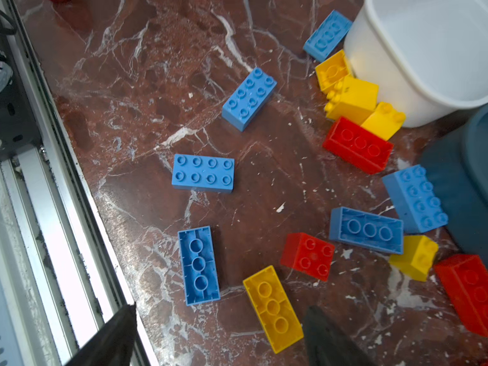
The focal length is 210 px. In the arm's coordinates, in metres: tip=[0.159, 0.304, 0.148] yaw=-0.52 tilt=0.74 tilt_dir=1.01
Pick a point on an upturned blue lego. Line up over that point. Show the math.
Upturned blue lego: pixel (198, 265)
Spot straight below the gripper: (214, 282)
Error right in the picture ≈ -0.015 m
Error up in the picture ≈ 0.014 m
Picture right, in the arm's axes = (cos(yaw), sin(yaw)) = (cos(-0.52), sin(-0.52)) = (0.868, -0.497)
Picture up, in the arm's axes = (-sin(yaw), cos(yaw)) = (0.497, 0.868)
Move = error right * picture right + error up * picture up = -0.015 * (0.868, -0.497) + 0.014 * (0.497, 0.868) = (-0.006, 0.020) m
Target = tip + move = (0.159, 0.304) + (-0.006, 0.020) = (0.153, 0.324) m
Length of the move = sqrt((-0.006)^2 + 0.020^2) = 0.021 m
Already lined up (within 0.02 m)? 0.021 >= 0.02, so no
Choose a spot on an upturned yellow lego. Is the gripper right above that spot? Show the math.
Upturned yellow lego: pixel (272, 308)
Spot straight below the gripper: (214, 282)
Error right in the picture ≈ 0.055 m
Error up in the picture ≈ -0.022 m
Picture right, in the arm's axes = (cos(yaw), sin(yaw)) = (cos(-0.52), sin(-0.52)) = (0.868, -0.497)
Picture up, in the arm's axes = (-sin(yaw), cos(yaw)) = (0.497, 0.868)
Move = error right * picture right + error up * picture up = 0.055 * (0.868, -0.497) + (-0.022) * (0.497, 0.868) = (0.037, -0.046) m
Target = tip + move = (0.159, 0.304) + (0.037, -0.046) = (0.196, 0.258) m
Length of the move = sqrt(0.037^2 + (-0.046)^2) = 0.059 m
Lined up (within 0.02 m)? 0.059 >= 0.02, so no
